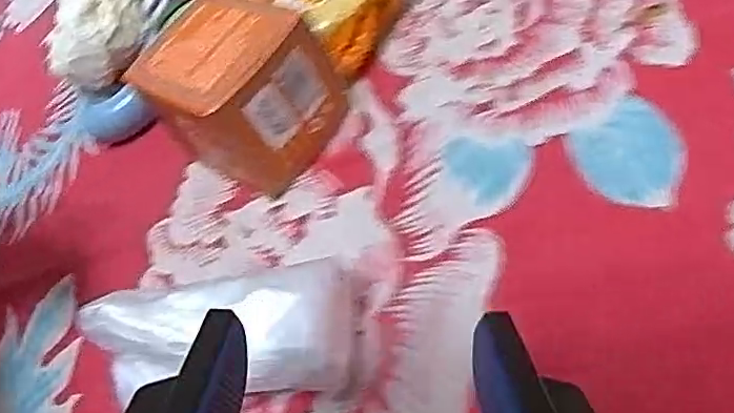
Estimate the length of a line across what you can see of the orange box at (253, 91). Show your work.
Physical size ≈ 6.5 cm
Edges: (178, 17), (317, 155)
Size in the image = √((317 - 178)² + (155 - 17)²) = 196 px
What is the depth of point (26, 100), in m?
0.299
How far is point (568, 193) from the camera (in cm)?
17.4
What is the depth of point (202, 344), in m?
0.104
